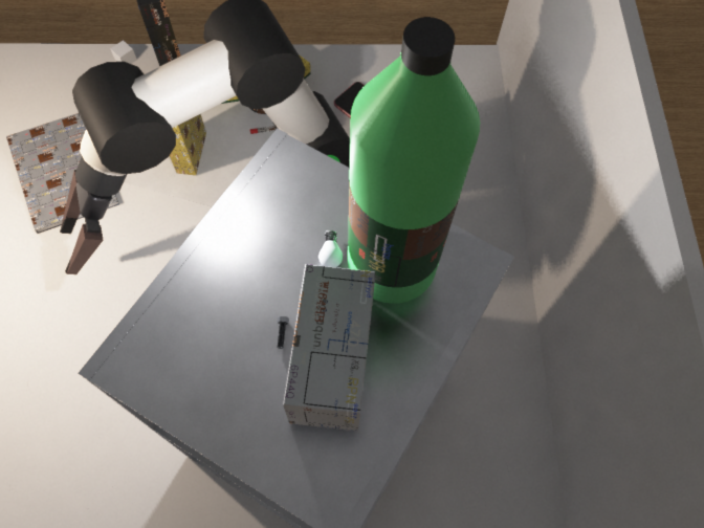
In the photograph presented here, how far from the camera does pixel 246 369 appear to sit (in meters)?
0.629

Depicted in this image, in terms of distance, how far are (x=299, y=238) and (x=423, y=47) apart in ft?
1.067

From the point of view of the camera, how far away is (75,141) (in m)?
1.280

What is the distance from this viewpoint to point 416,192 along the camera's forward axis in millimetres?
465

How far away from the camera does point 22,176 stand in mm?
1248

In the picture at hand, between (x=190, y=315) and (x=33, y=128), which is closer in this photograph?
(x=190, y=315)

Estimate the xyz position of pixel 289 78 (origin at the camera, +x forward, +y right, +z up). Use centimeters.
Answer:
(90.5, -8.2, 24.4)

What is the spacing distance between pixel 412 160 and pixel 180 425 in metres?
0.327

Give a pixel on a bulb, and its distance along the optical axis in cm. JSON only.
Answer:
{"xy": [330, 250], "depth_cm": 65.4}

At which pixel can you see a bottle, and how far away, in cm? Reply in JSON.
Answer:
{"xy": [409, 162], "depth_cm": 44.0}

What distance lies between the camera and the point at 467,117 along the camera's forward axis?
1.446ft

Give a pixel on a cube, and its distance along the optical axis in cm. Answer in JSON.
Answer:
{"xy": [124, 52], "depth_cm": 134.5}

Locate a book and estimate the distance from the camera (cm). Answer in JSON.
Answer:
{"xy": [48, 168], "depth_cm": 125.6}

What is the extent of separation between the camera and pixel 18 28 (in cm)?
258.6

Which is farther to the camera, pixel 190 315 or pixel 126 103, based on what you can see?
pixel 126 103

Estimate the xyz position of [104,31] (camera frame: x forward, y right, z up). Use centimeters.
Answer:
(258.8, -92.2, 86.4)

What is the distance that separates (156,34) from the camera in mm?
1272

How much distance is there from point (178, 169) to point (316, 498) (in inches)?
32.21

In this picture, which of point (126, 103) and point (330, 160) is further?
point (126, 103)

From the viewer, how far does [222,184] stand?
126.2cm

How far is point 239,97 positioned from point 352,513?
547 millimetres
